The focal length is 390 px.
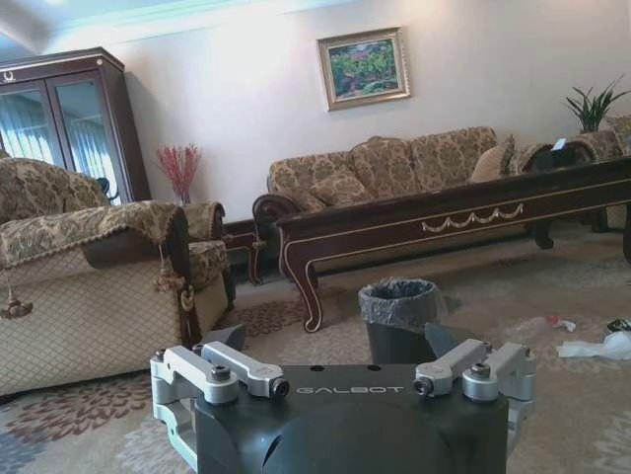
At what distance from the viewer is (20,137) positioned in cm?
318.6

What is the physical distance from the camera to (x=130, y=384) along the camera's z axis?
4.801 ft

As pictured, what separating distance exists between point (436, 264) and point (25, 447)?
2245mm

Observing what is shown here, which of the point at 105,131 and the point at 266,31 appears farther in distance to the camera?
the point at 266,31

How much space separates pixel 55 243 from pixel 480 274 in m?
1.96

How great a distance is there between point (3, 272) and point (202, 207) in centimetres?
106.3

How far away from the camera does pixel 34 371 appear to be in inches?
56.41

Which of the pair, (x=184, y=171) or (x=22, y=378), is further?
(x=184, y=171)

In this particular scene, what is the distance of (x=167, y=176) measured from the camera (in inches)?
142.36

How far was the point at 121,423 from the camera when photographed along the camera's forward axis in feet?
3.88

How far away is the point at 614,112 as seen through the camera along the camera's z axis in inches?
144.43

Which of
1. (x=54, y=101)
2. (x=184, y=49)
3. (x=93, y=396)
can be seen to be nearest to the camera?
(x=93, y=396)

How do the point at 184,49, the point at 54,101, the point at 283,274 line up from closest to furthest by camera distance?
the point at 283,274 < the point at 54,101 < the point at 184,49

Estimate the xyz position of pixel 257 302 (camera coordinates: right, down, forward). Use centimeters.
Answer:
(-36.9, 37.0, 240.8)

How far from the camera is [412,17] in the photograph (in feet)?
11.73

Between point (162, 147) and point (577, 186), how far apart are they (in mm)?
3266

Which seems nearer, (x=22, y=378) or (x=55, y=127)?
(x=22, y=378)

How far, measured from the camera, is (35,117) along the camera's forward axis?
3.16 meters

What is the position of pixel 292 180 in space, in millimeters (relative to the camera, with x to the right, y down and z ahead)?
(-216, -539, 3352)

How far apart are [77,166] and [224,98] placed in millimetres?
1382

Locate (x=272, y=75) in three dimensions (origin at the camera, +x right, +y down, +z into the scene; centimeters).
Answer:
(-41.4, -154.3, 357.1)

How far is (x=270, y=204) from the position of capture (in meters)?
2.79

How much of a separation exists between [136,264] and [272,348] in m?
0.62
